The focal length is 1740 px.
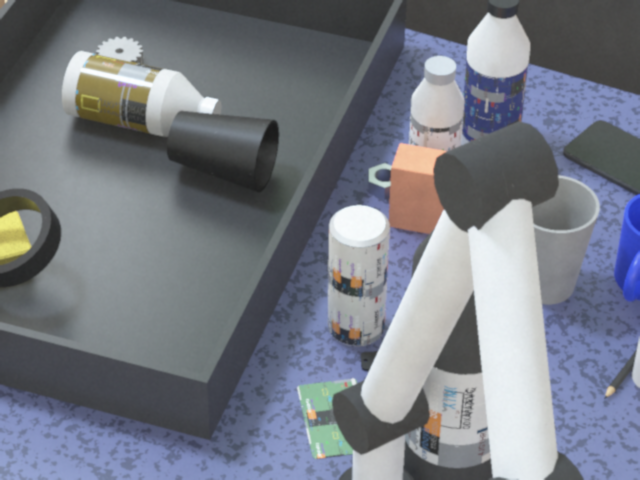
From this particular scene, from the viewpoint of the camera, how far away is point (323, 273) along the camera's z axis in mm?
1670

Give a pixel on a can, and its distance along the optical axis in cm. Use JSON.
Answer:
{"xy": [357, 275], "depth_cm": 153.3}

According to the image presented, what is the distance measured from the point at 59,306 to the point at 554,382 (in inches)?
18.30

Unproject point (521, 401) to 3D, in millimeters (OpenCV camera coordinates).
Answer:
(121, 97, 1041)

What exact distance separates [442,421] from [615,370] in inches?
9.56

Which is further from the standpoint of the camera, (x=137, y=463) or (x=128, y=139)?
(x=128, y=139)

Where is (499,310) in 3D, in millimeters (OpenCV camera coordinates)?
(108, 43, 1049)

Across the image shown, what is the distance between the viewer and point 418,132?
171.3 cm

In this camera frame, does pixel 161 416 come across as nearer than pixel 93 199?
Yes

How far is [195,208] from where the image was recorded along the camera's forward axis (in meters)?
1.732

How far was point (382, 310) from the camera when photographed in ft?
5.189

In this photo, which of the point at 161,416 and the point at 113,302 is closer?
the point at 161,416

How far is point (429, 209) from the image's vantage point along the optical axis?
5.542ft

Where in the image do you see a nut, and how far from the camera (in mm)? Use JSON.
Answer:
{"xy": [376, 180], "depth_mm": 1743}

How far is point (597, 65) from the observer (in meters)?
2.054

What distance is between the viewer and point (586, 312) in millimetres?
1635

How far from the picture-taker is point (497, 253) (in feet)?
3.450

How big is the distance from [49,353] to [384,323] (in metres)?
0.310

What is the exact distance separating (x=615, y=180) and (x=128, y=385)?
1.849 feet
